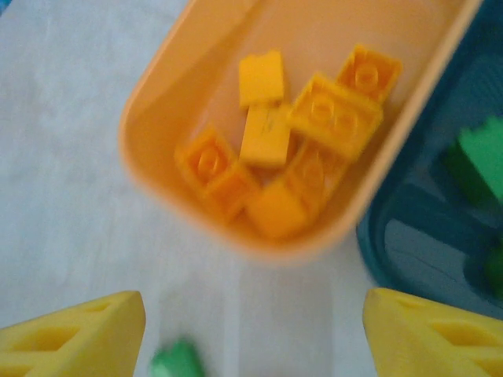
Hand placement for shoving the green lego at (474, 160) away from the gripper: right or left side of it, from the camera's view? Answer in JSON.
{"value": "left"}
In image pixel coordinates, with x growing rightward, does the yellow lego at (331, 114) have a smaller x value than the green lego at (474, 160)? Answer in JSON.
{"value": "yes"}
